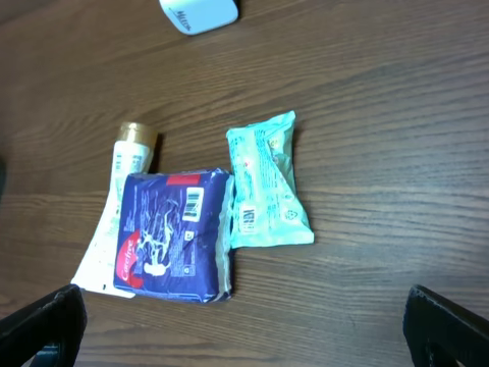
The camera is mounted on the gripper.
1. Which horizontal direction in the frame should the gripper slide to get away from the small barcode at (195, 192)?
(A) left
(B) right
B
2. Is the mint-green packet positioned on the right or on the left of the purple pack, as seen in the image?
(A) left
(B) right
B
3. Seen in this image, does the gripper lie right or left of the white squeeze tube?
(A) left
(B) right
B
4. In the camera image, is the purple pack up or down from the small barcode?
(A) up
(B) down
B
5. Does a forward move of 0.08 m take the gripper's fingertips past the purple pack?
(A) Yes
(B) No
B
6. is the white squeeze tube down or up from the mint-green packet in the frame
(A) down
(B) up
B
